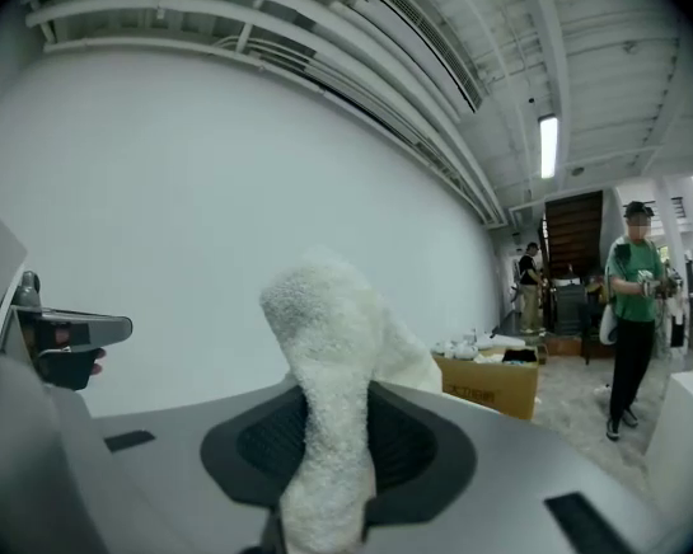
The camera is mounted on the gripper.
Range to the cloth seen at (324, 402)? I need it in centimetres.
Roughly 8.4 centimetres
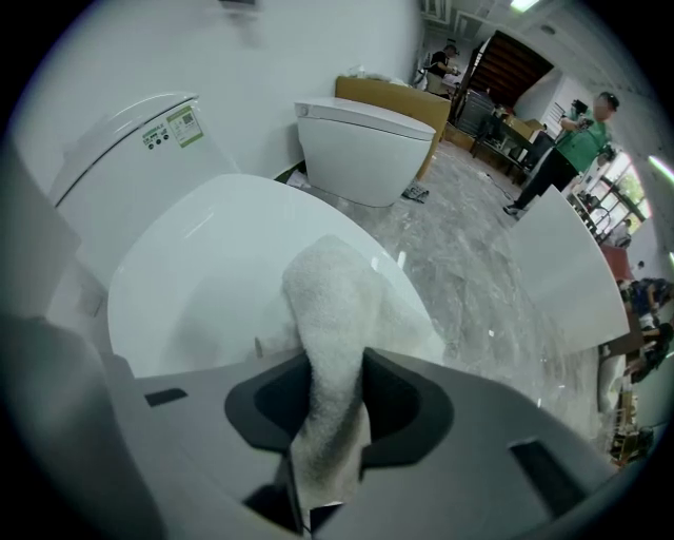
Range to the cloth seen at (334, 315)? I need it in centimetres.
Roughly 10.0 centimetres
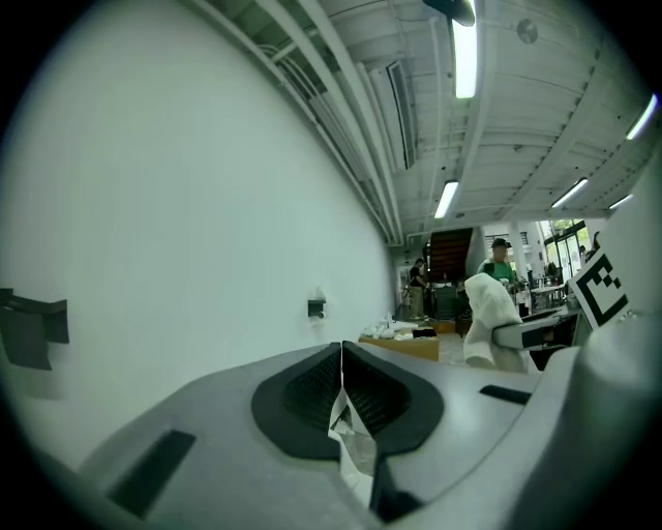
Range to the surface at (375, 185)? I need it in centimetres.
Roughly 190.8 centimetres
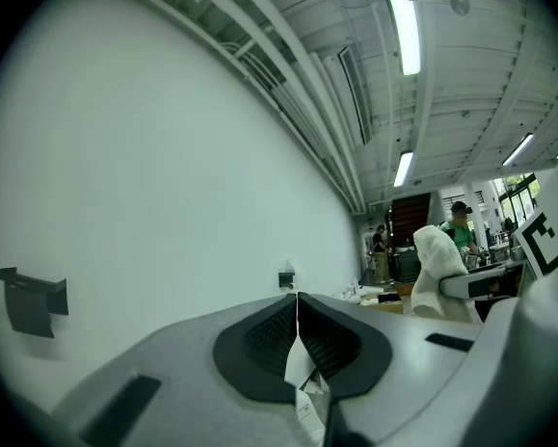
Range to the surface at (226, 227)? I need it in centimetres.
Roughly 67.3 centimetres
